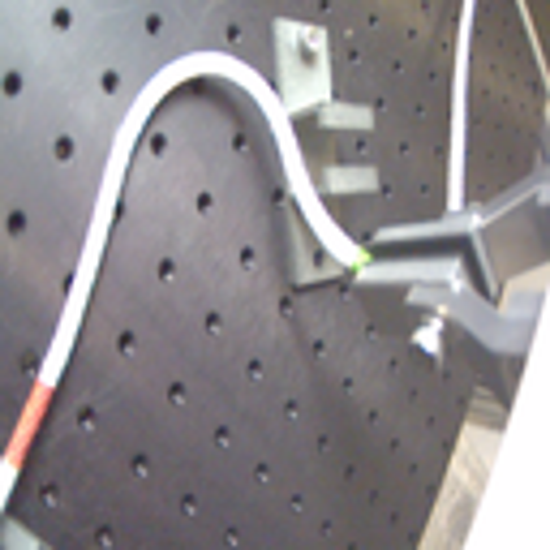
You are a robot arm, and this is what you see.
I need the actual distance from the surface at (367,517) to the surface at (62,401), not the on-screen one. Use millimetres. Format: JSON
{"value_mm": 165}
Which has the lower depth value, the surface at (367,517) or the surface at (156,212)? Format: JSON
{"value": "surface at (156,212)"}
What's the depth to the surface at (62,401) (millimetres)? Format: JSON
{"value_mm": 138}
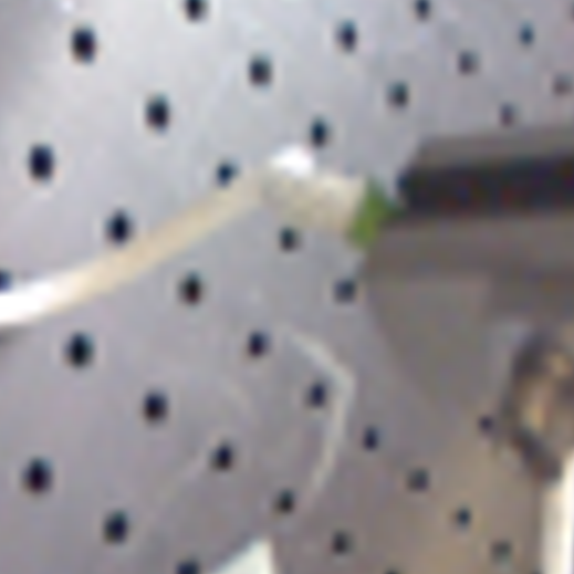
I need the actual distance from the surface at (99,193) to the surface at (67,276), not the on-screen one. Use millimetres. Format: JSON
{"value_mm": 19}
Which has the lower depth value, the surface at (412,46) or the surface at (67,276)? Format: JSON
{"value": "surface at (67,276)"}
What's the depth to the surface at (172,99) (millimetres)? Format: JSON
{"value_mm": 271}
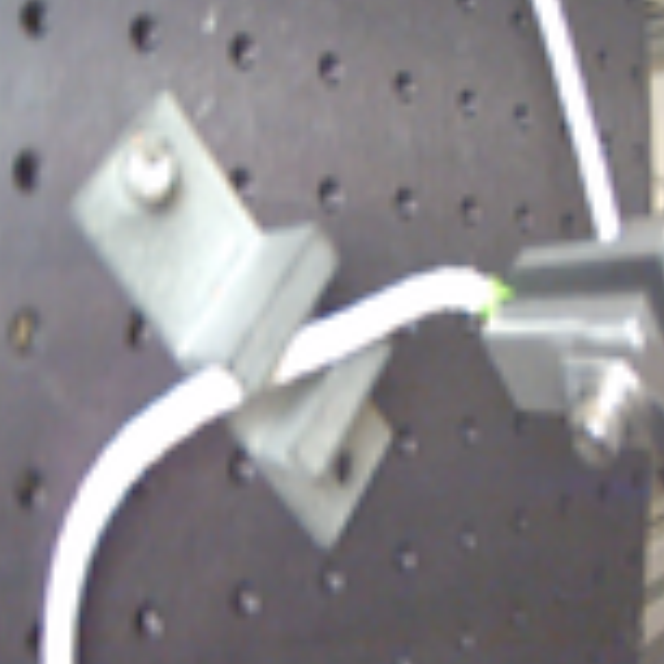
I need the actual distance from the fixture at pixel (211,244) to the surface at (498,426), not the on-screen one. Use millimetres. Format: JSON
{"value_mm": 103}
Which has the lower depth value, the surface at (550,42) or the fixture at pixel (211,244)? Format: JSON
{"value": "fixture at pixel (211,244)"}
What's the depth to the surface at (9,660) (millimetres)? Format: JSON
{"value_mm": 129}
